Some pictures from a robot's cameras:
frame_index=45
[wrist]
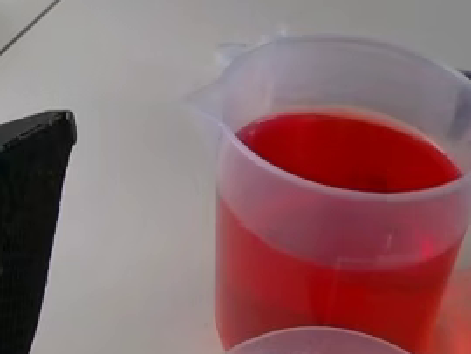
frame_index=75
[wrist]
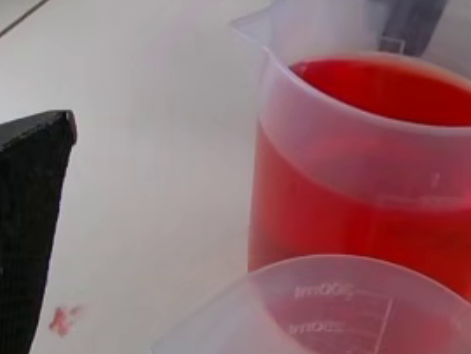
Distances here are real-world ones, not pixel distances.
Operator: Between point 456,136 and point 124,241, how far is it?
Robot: Approx. 13.9 centimeters
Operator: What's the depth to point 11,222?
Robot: Approx. 7.9 centimeters
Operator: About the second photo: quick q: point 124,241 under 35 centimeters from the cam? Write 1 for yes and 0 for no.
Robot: 1
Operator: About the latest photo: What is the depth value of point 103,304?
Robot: Approx. 24.6 centimeters
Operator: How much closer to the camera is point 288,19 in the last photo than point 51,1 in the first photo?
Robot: 25.3 centimeters
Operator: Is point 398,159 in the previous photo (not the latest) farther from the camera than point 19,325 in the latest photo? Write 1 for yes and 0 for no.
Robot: 1
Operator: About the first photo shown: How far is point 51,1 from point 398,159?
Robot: Approx. 32.0 centimeters
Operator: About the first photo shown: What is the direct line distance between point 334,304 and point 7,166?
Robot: Approx. 15.3 centimeters
